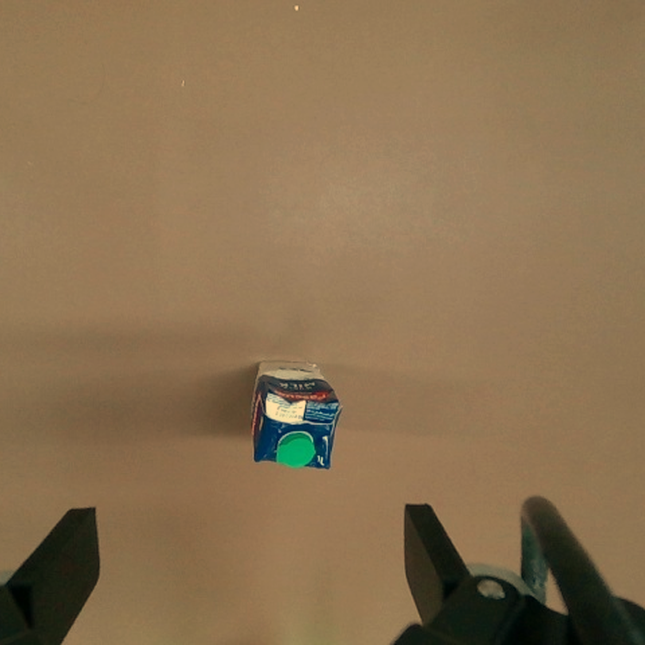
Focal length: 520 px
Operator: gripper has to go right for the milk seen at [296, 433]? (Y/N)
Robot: Y
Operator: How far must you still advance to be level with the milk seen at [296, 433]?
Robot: ~11.1 in
